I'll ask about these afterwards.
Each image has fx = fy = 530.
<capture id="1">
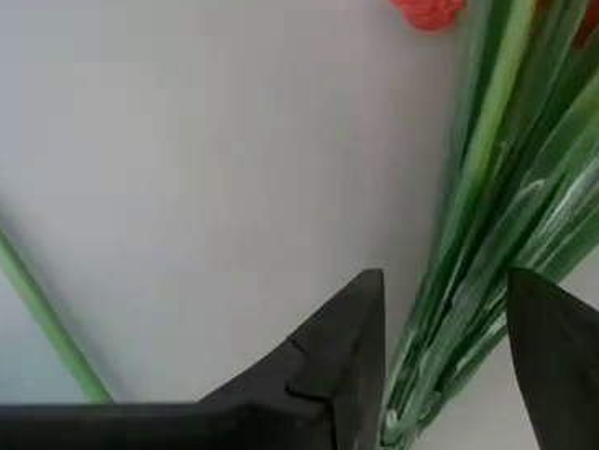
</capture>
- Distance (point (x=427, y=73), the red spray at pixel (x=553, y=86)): 0.026 m
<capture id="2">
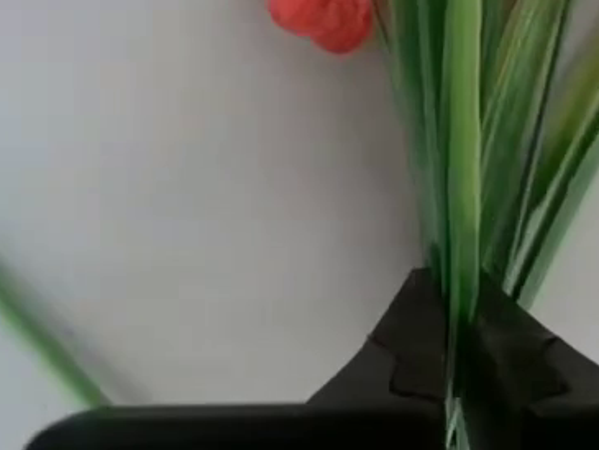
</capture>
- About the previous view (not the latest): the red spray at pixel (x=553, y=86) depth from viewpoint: 0.098 m
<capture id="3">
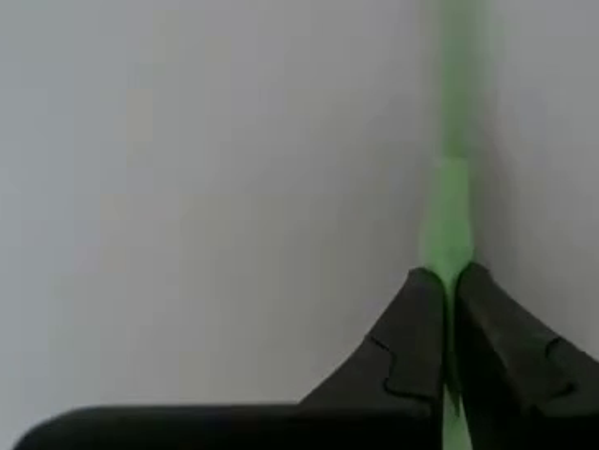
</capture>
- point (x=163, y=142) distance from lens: 0.129 m
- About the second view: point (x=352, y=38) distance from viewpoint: 0.100 m
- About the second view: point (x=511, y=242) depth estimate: 0.107 m
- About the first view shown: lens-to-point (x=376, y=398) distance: 0.089 m
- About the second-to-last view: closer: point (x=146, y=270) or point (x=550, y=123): Point (x=550, y=123)
